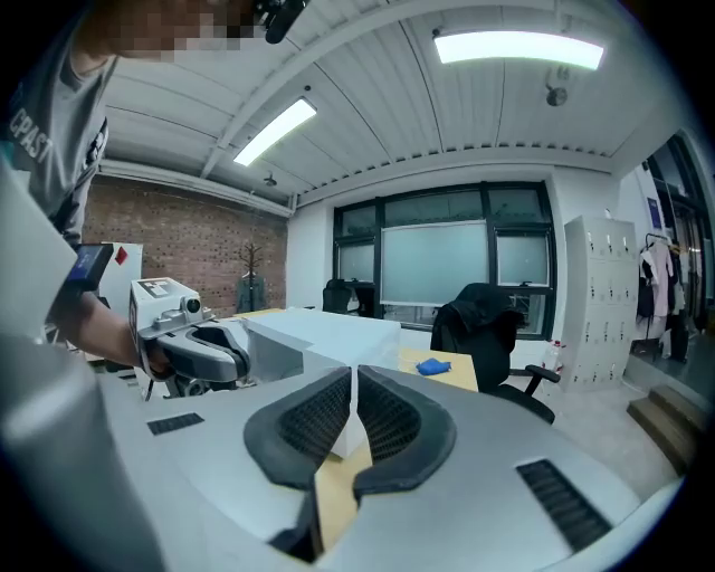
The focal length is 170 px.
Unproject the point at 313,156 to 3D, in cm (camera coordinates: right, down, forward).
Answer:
(-60.1, -187.0, 211.5)

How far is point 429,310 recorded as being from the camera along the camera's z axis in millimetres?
2538

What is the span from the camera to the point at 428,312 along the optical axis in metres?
2.551

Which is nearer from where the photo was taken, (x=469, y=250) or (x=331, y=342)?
(x=331, y=342)

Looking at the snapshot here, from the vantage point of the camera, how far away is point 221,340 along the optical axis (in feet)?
0.514

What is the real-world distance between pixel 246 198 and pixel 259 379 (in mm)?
3081

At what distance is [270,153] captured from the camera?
1.922 meters

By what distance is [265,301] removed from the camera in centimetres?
300.7

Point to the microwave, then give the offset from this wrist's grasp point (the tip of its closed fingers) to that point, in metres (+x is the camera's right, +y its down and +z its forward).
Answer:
[325, 335], offset (-0.059, 0.068, 0.271)

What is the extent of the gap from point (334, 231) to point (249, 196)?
1724mm

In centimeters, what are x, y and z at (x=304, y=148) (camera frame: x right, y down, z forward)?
(-68.0, -185.9, 189.9)

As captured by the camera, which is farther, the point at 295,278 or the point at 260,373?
the point at 295,278

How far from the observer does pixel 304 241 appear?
11.049ft

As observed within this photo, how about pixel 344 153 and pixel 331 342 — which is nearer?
pixel 331 342

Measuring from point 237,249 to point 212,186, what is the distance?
118.3 centimetres

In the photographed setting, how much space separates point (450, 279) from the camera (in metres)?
2.343

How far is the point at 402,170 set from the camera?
218.4 cm

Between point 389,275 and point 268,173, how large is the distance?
8.943 feet
